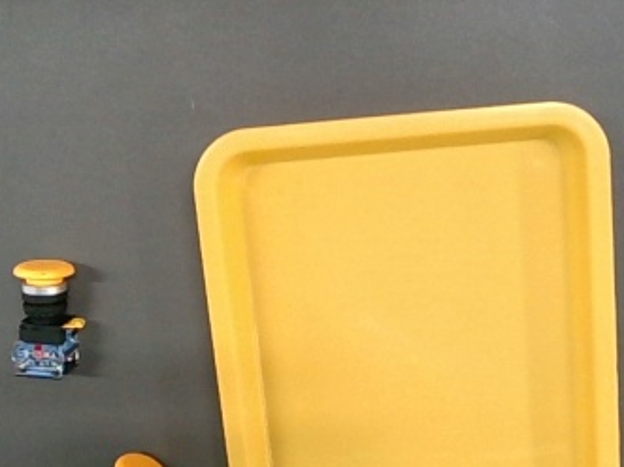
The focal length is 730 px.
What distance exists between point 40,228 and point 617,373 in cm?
40.8

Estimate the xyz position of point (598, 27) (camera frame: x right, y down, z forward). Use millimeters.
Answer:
(186, -134, 469)

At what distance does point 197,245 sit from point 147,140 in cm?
7.9

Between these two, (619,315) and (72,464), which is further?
(72,464)

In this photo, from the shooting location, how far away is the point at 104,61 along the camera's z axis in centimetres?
49.9

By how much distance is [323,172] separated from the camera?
49.3 cm

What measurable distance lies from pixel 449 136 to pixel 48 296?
0.29 meters

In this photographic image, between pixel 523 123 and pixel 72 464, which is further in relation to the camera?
pixel 72 464

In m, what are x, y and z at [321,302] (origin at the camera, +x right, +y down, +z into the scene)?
(0.007, 0.048, 0.505)

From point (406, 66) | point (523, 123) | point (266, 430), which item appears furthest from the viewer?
point (266, 430)

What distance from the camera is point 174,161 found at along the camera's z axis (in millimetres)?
504

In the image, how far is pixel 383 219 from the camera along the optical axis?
19.46 inches

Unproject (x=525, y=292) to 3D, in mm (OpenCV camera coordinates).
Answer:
(146, 41, 492)

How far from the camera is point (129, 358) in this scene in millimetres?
525

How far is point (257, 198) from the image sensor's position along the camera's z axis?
49.9 centimetres

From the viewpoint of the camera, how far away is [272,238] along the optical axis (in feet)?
1.65

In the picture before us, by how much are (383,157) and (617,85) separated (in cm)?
15.9

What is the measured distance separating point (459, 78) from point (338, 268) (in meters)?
0.15

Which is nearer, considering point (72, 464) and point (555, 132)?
point (555, 132)

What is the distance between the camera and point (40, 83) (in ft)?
1.66

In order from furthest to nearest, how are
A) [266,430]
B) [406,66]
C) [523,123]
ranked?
[266,430], [406,66], [523,123]

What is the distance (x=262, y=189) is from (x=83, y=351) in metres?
0.18

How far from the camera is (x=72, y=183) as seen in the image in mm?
512
